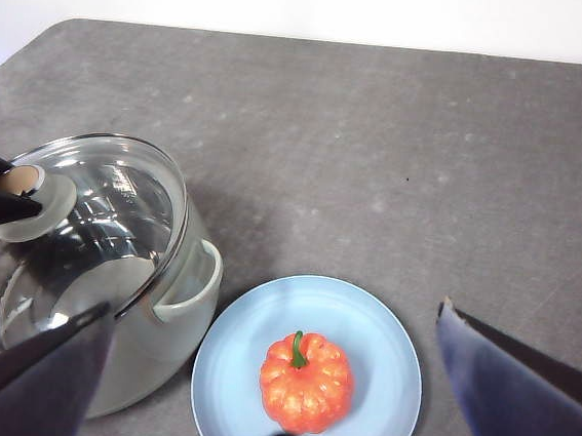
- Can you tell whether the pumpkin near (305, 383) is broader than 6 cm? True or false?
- True.
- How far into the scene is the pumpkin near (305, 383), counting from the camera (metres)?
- 0.365 m.
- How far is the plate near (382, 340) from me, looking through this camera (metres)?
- 0.432 m.
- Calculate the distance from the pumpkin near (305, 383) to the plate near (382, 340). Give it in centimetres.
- 10.2 cm.
